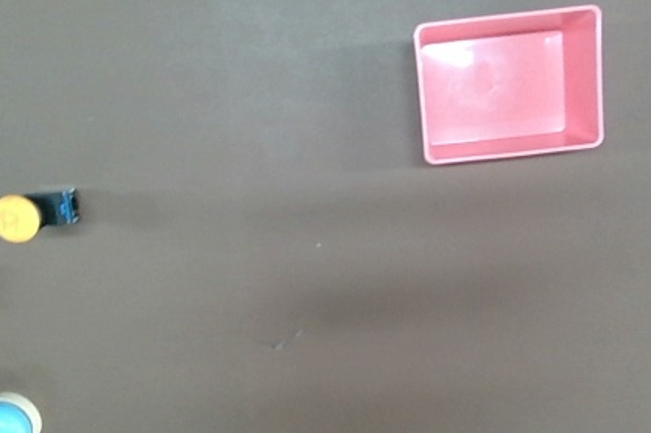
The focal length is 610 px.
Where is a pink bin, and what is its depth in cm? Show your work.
Position in the image: (510, 84)
Edges: (420, 94), (599, 76)
Apparent size = √((599 - 420)² + (94 - 76)²) = 180 px
Physical size ≈ 15.1 cm
Depth = focal length · physical size / apparent size = 610 · 15.1 / 180 = 51.2 cm
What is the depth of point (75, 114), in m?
0.548
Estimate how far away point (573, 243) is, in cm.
57.3
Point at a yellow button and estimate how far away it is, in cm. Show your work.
Position in the image: (14, 217)
Edges: (16, 195), (16, 242)
Apparent size = 242 - 195 = 47 px
Physical size ≈ 3.9 cm
Depth = focal length · physical size / apparent size = 610 · 3.9 / 47 = 50.6 cm
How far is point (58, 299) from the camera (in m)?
0.588
